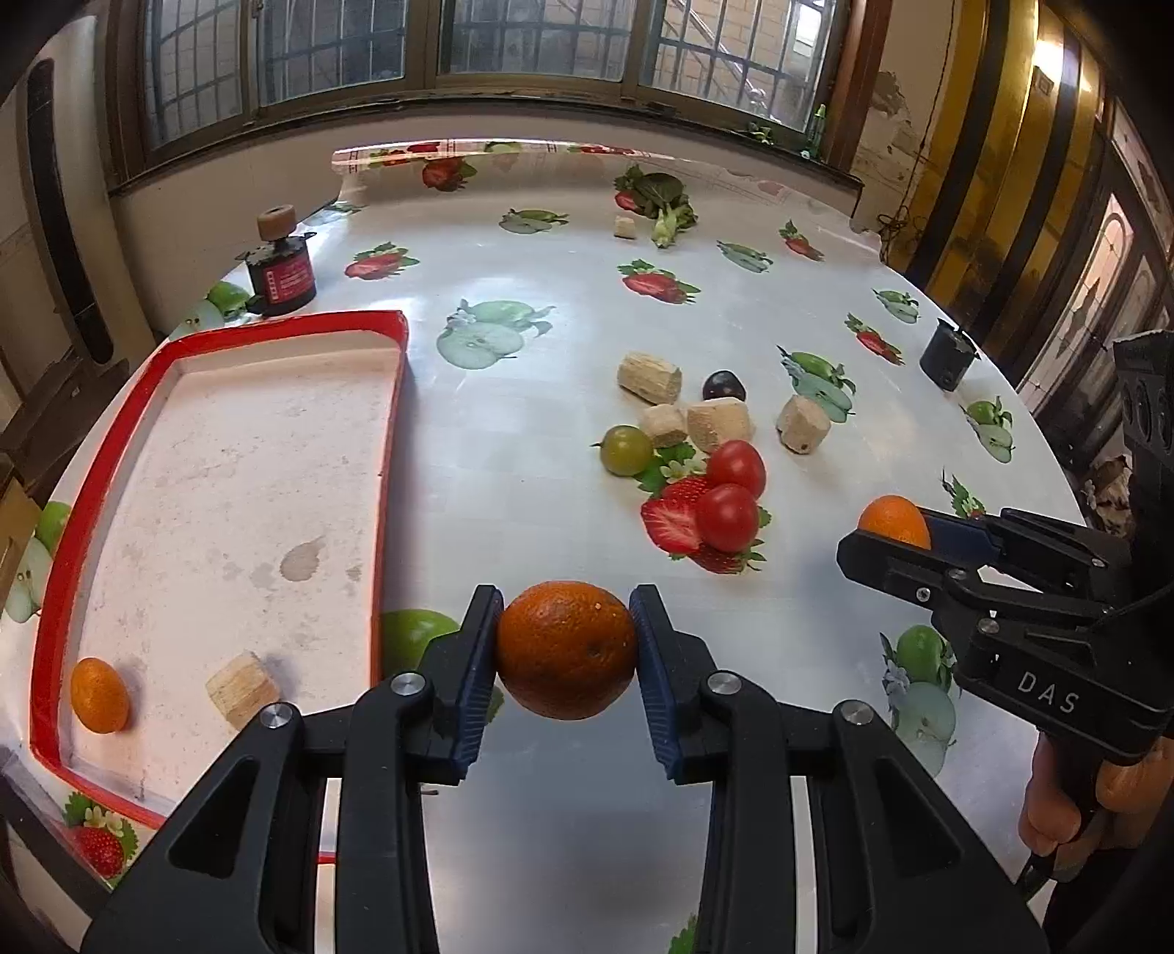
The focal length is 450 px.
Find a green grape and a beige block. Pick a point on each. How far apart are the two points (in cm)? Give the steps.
Green grape: pixel (625, 452), depth ≈ 22.6 cm
Beige block: pixel (800, 425), depth ≈ 25.1 cm
Difference in the image plane ≈ 11.7 cm
Depth difference = 25.1 − 22.6 = 2.5 cm
Straight-line distance = √(difference in the image plane² + depth difference²) = √(11.7² + 2.5²) = 12.0 cm
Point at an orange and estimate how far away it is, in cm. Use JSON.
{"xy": [564, 637], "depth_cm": 9.7}
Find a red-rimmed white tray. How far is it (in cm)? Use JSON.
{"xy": [226, 525], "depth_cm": 18.7}
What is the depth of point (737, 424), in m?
0.24
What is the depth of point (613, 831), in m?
0.13
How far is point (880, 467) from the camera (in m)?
0.27
